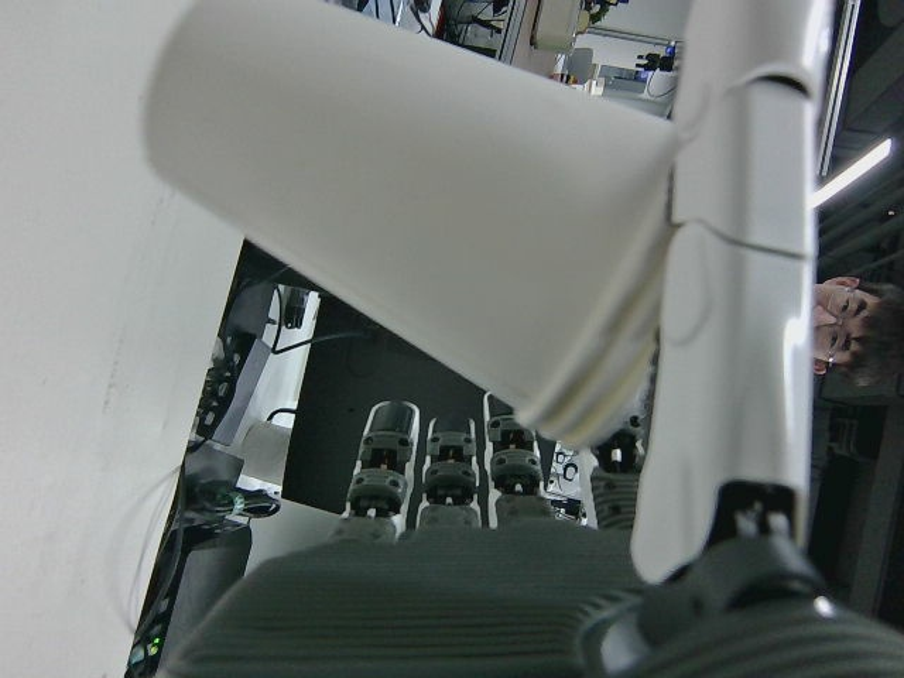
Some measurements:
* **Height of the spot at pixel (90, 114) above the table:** 0.0 cm.
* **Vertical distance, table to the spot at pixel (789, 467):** 34.2 cm.
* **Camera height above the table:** 31.3 cm.
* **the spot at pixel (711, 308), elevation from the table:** 33.0 cm.
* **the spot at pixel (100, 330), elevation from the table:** 0.0 cm.
